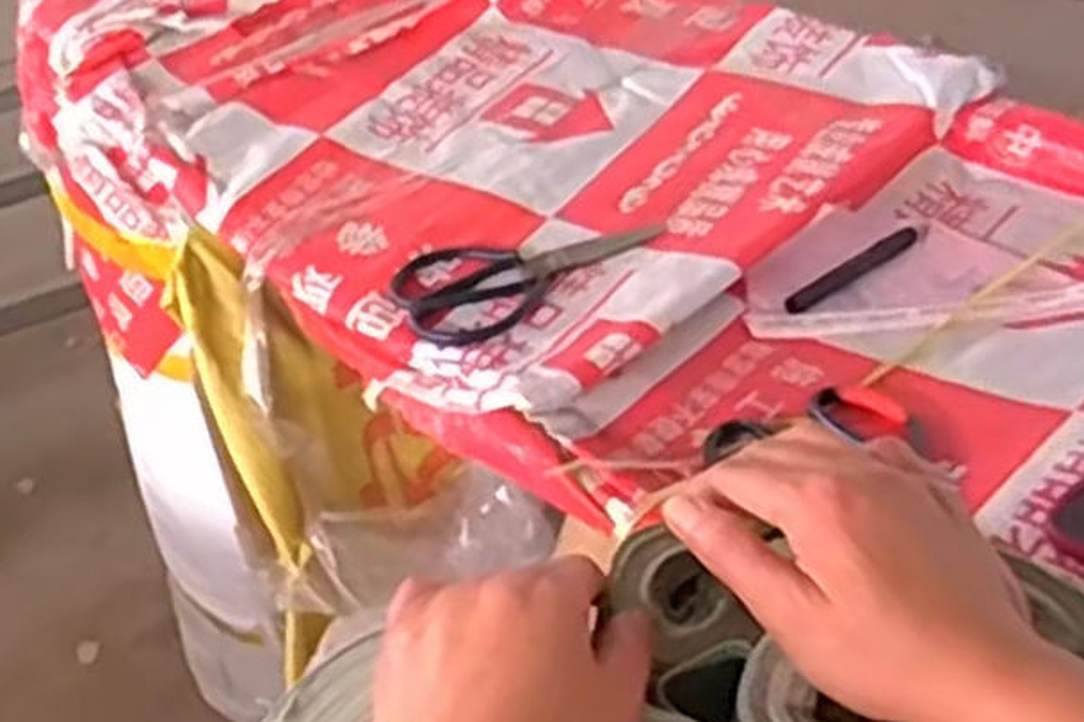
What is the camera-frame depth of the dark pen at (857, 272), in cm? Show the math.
Opposite edges: (783, 312), (919, 230)
Actual span across the view ≈ 11.1 cm
Apparent span = √((919 - 783)² + (312 - 230)²) = 159 px
Focal length ≈ 1330 px
Distance = focal length · actual span / apparent span = 1330 · 11.1 / 159 = 92.8 cm
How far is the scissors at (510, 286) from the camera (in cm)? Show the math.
Opposite edges: (395, 274), (646, 245)
Actual span across the view ≈ 17.8 cm
Apparent span = √((646 - 395)² + (274 - 245)²) = 253 px
Distance = focal length · actual span / apparent span = 1330 · 17.8 / 253 = 93.6 cm
